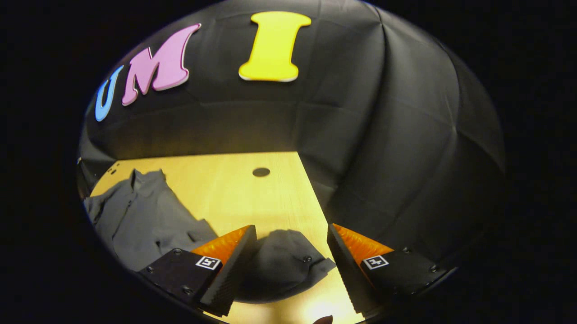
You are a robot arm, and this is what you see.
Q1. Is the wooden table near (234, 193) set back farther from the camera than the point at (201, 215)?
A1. yes

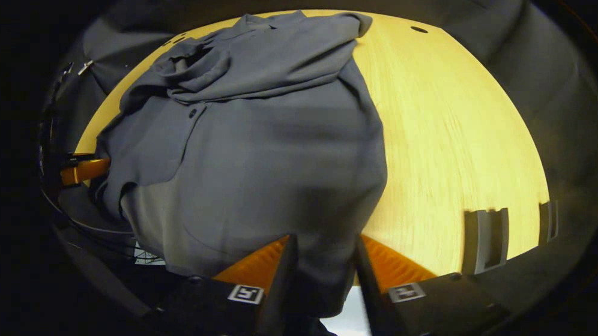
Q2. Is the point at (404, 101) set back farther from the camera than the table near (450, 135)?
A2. yes

